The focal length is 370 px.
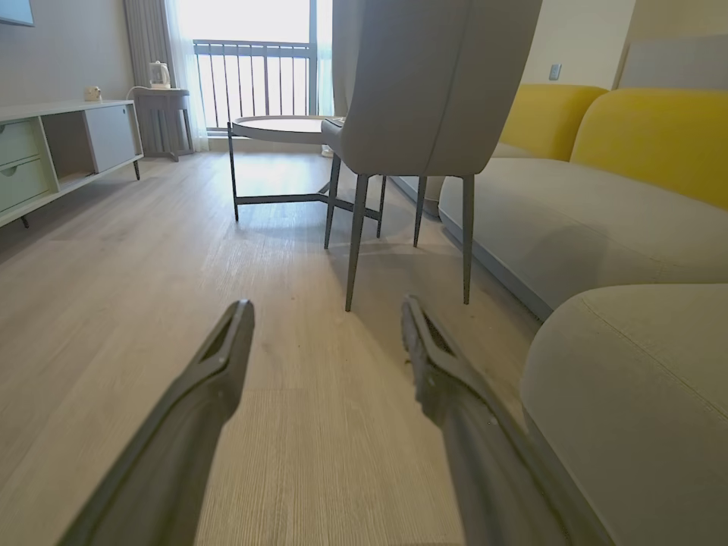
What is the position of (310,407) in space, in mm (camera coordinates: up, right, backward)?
(-291, -117, -805)

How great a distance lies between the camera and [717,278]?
754 millimetres

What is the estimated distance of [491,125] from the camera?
97.0cm

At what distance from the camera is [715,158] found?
3.990 ft

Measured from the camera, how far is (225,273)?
1.32 meters

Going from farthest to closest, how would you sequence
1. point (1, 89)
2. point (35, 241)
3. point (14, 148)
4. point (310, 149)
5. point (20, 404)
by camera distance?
point (310, 149)
point (1, 89)
point (35, 241)
point (14, 148)
point (20, 404)

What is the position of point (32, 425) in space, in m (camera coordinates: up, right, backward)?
(-0.316, -0.682, -0.706)

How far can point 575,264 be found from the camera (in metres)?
0.95

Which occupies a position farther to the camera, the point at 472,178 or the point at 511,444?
the point at 472,178

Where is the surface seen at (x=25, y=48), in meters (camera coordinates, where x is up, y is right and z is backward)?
(1.251, -1.879, -1.812)

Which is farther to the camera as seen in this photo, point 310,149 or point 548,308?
point 310,149

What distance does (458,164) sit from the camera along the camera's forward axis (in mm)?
1025

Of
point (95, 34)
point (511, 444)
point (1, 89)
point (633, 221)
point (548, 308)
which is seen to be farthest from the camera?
point (95, 34)

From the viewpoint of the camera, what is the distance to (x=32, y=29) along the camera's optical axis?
73.50 inches

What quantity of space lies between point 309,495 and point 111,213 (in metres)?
1.87

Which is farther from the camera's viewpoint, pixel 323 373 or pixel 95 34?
pixel 95 34

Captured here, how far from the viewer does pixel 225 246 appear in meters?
1.53

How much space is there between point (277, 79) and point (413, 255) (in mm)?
2959

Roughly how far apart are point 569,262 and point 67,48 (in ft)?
10.17

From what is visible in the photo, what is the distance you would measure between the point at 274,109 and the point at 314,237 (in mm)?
2641

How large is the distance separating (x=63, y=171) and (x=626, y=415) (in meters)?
2.45

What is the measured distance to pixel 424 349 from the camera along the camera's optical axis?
0.301 feet

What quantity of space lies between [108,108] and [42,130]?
64.9cm
